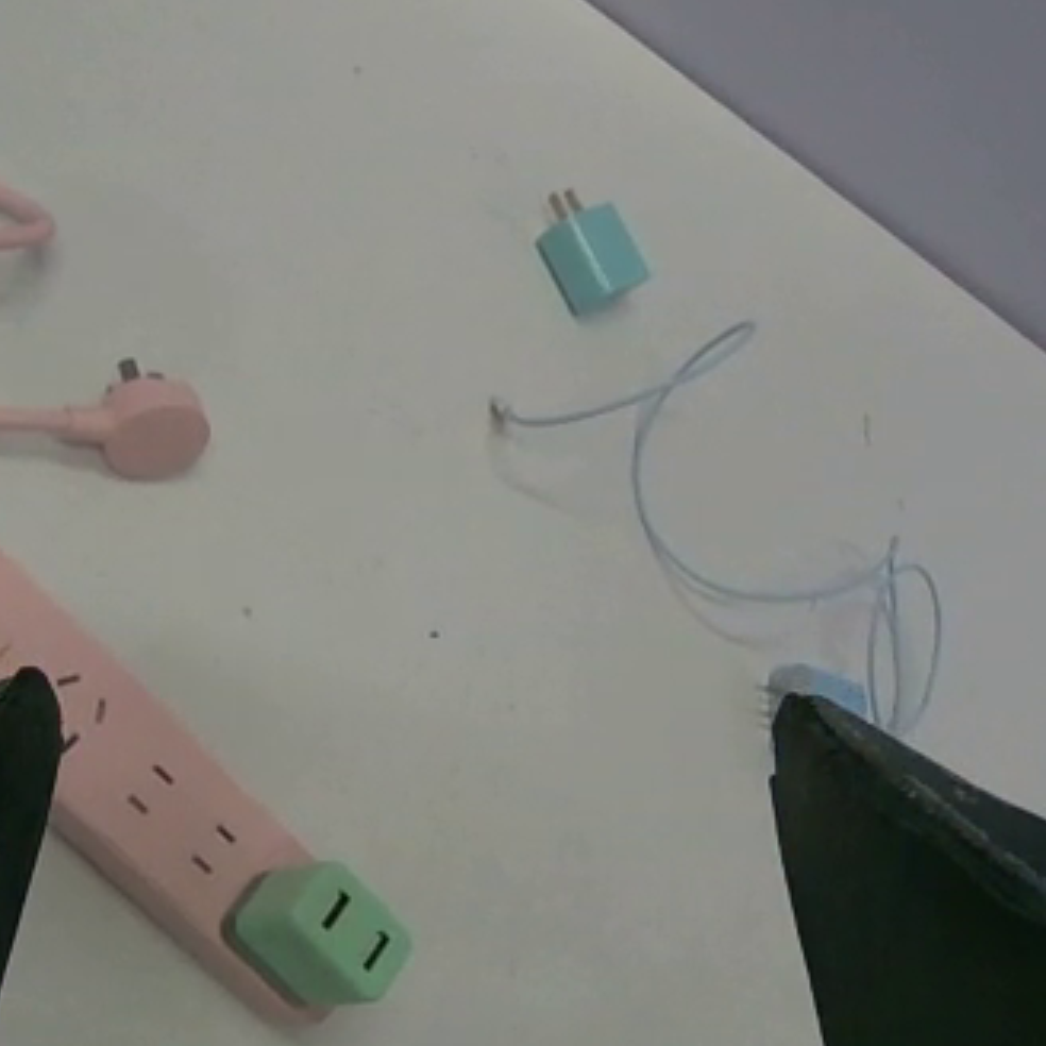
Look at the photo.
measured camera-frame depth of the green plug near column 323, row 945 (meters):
0.359
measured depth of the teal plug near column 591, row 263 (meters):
0.592
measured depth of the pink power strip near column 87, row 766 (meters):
0.378
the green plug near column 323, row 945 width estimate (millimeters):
51
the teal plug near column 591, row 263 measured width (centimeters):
4.2
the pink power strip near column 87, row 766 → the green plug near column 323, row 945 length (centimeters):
9.0
